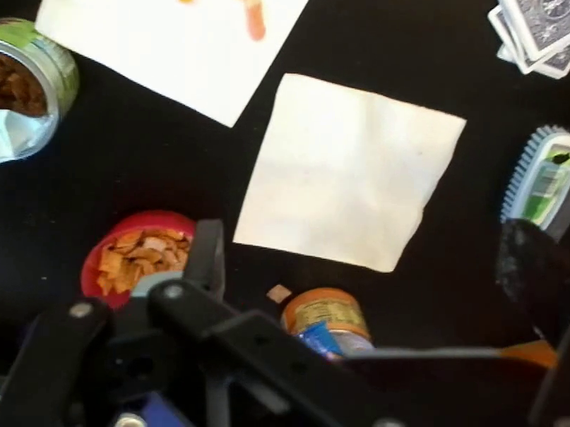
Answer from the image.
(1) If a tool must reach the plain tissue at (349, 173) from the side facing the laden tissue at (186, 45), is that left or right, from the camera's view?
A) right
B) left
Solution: B) left
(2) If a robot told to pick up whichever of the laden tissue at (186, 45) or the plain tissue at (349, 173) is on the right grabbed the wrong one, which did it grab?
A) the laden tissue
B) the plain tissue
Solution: A) the laden tissue
